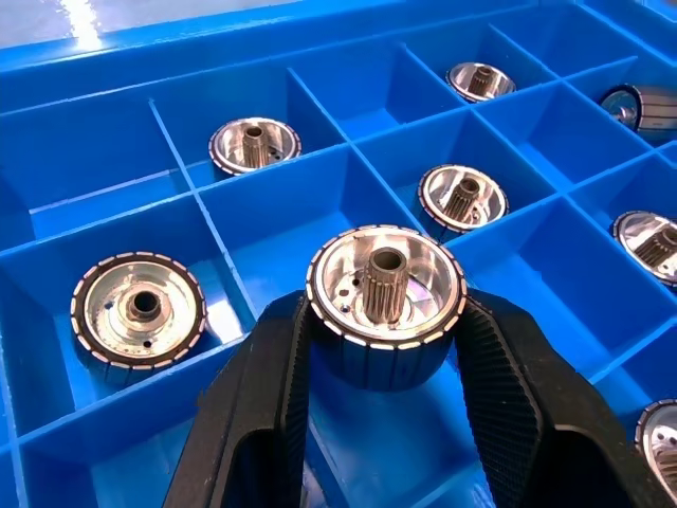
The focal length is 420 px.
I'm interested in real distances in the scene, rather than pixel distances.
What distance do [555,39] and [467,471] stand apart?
0.745 ft

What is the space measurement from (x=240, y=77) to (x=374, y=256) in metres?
0.112

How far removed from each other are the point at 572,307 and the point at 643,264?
0.028 metres

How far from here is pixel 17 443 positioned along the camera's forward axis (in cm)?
8.3

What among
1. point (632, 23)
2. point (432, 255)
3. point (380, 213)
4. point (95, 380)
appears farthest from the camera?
point (632, 23)

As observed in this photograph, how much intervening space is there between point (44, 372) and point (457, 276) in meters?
0.112

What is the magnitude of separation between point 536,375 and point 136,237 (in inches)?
4.64

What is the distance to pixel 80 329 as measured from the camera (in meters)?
0.113

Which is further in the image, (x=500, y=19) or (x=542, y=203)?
(x=500, y=19)

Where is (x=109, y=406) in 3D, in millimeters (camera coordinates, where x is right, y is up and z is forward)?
(-50, -35, 94)

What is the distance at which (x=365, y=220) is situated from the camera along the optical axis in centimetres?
16.1

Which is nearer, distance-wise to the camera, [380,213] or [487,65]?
[380,213]

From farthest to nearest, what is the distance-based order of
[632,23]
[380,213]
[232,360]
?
1. [632,23]
2. [380,213]
3. [232,360]

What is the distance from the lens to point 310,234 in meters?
0.168

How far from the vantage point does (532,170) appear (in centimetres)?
15.5

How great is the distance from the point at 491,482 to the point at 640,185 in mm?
153

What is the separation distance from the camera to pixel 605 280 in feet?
0.472

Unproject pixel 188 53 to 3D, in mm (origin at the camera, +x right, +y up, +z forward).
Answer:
(-50, 71, 148)

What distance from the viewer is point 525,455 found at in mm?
62

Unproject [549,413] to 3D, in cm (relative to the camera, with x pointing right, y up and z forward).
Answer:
(3.1, -2.2, 5.8)

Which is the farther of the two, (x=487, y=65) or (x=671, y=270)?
(x=487, y=65)

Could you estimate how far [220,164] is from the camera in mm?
159

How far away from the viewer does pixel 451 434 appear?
127 millimetres
